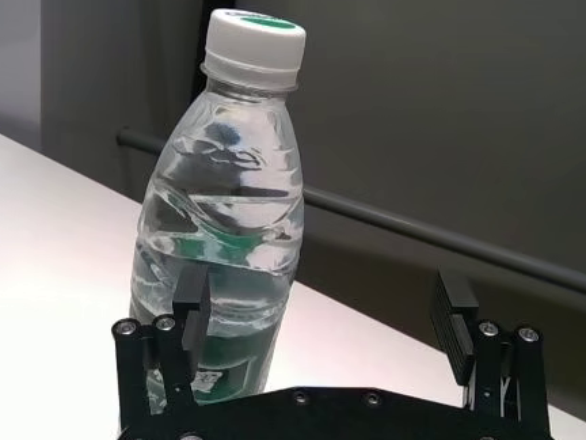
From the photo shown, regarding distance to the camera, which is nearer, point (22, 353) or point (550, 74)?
point (22, 353)

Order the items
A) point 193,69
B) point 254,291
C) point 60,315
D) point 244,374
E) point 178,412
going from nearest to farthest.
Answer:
1. point 178,412
2. point 254,291
3. point 244,374
4. point 60,315
5. point 193,69

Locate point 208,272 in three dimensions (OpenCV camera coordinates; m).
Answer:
(-0.027, 0.017, 0.169)

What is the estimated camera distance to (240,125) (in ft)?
0.516

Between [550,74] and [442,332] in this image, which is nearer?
[442,332]

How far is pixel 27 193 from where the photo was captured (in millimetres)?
467

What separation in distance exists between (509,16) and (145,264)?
2.171ft

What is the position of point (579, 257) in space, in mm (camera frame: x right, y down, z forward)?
(416, 54, 776)

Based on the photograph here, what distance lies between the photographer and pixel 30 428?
0.273 m

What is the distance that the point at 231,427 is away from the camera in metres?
0.106

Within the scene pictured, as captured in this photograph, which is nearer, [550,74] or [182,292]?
[182,292]

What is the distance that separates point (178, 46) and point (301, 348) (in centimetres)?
57.1

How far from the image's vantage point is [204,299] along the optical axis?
0.521 feet

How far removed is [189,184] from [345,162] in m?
0.692

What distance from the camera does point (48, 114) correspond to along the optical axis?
563 millimetres

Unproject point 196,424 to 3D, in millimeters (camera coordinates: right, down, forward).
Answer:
(-19, 41, 107)

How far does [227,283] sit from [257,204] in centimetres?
2.9

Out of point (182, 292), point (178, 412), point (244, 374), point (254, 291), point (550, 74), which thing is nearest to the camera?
point (178, 412)

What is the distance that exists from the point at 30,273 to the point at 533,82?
2.108ft

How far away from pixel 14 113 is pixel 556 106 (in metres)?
0.668

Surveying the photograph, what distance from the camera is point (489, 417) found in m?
0.110

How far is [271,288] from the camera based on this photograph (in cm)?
18.4

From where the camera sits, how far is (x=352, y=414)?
0.110 meters
